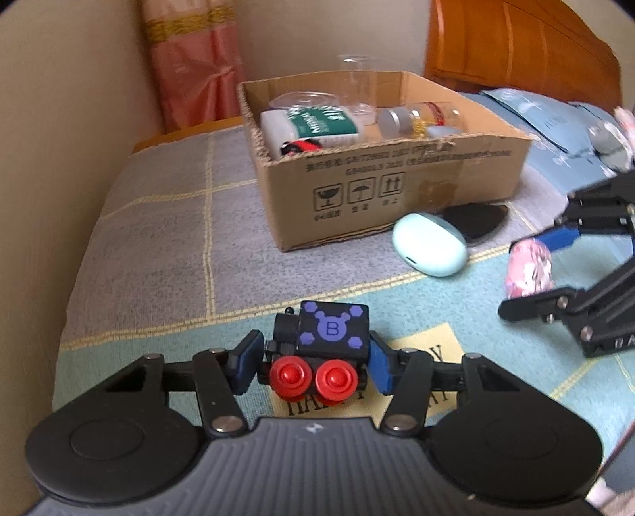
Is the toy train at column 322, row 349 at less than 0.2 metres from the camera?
yep
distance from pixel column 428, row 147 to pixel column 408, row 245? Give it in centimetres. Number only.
7.2
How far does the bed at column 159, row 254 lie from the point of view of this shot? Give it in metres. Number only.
0.220
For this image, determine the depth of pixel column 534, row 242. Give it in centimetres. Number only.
16.0
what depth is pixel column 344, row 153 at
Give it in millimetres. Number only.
169
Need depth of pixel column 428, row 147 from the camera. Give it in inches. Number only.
7.3
